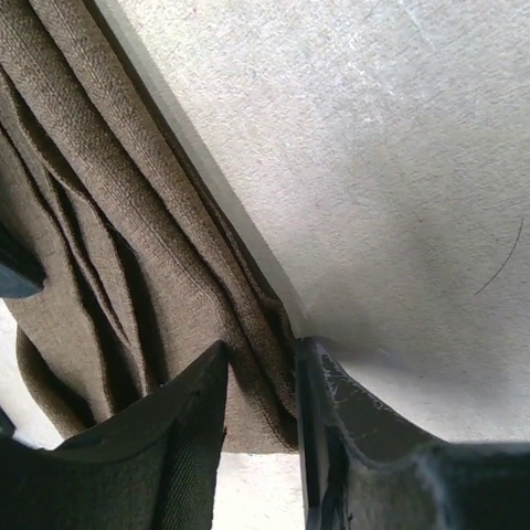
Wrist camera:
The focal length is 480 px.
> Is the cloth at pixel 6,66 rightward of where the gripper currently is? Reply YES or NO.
NO
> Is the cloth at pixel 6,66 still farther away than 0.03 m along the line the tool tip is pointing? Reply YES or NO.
YES
